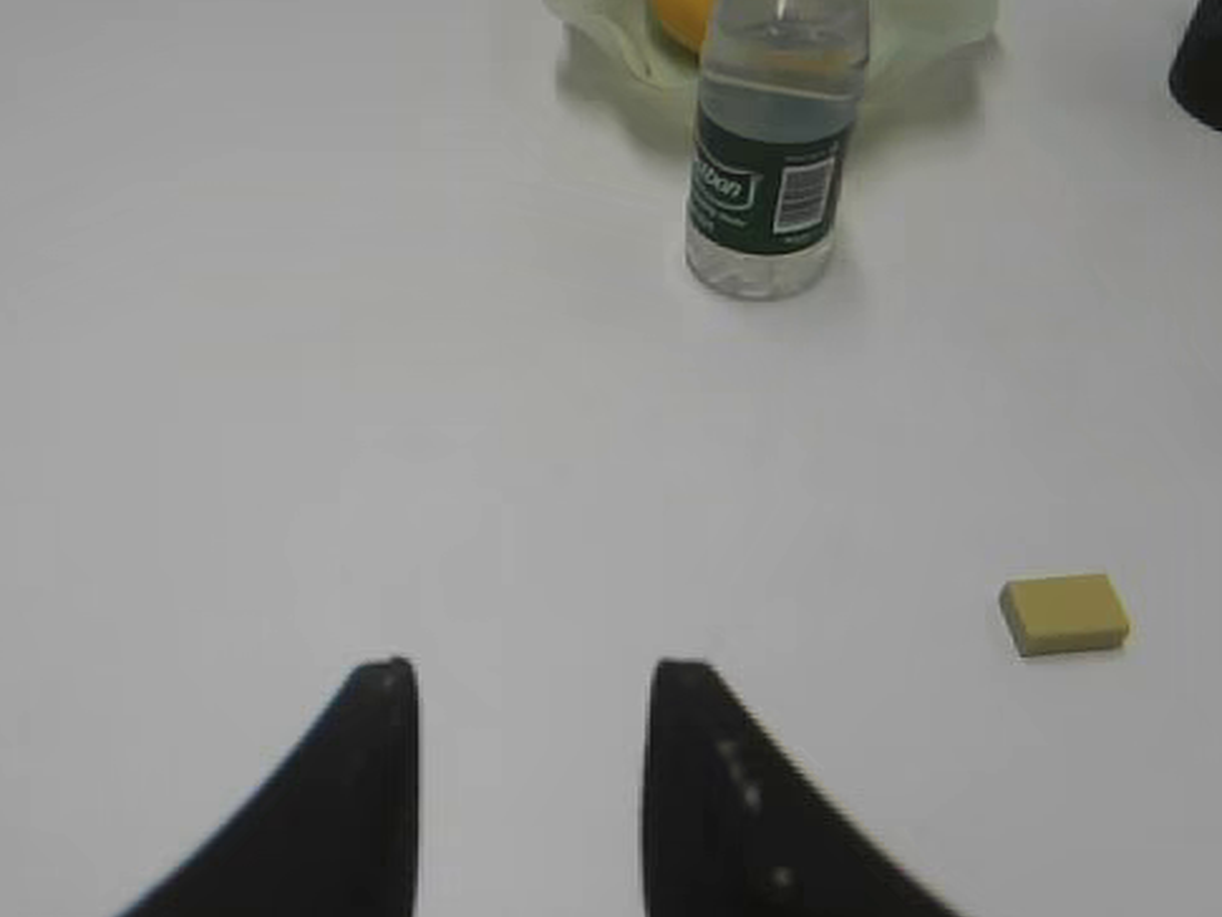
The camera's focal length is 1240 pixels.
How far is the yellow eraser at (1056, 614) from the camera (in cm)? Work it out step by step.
True size: about 3.4 cm
Edge pixels: (1010, 619), (1123, 609)
Apparent size = sqrt((1123 - 1010)^2 + (619 - 609)^2) = 113 px
Distance from the camera = focal length * true size / apparent size = 1240 * 3.4 / 113 = 37.3 cm
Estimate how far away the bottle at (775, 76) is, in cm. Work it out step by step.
True size: about 5.6 cm
Edge pixels: (702, 69), (863, 85)
Apparent size = sqrt((863 - 702)^2 + (85 - 69)^2) = 162 px
Distance from the camera = focal length * true size / apparent size = 1240 * 5.6 / 162 = 42.9 cm
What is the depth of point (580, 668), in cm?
38.9
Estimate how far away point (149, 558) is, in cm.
42.3
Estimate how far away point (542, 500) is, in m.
0.434
